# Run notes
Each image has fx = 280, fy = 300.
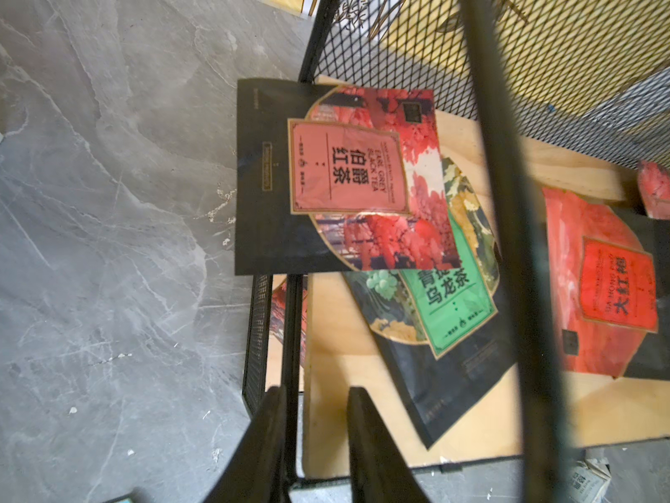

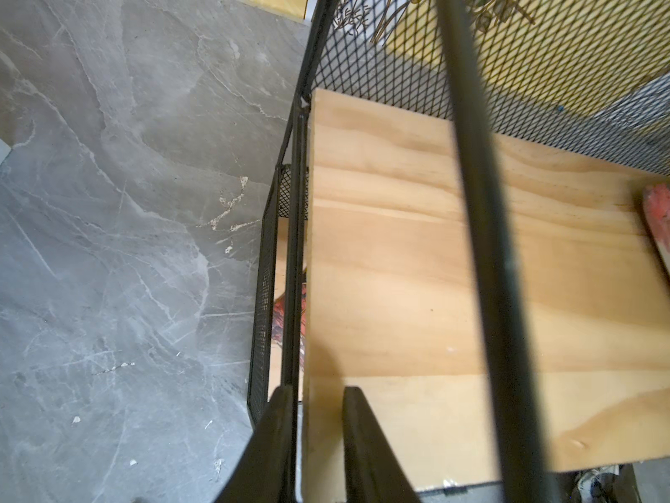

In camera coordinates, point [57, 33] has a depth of 0.239 meters.
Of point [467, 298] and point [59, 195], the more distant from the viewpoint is point [59, 195].
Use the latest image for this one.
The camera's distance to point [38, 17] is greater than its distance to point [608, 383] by 0.094 meters.
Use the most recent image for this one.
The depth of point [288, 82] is 0.320 meters.
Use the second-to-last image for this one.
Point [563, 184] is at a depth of 0.184 meters.
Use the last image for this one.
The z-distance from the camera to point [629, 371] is 0.148 meters.
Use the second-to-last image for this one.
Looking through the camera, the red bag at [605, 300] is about 0.142 meters away.
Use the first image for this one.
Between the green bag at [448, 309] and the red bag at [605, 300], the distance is 0.085 meters.
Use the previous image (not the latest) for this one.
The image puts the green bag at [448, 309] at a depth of 0.114 meters.
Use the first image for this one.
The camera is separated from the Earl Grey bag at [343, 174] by 0.106 meters.
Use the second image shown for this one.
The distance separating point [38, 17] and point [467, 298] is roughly 0.418 meters.
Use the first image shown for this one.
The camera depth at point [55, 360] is 0.190 meters.
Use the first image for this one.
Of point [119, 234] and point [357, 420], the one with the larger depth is point [119, 234].
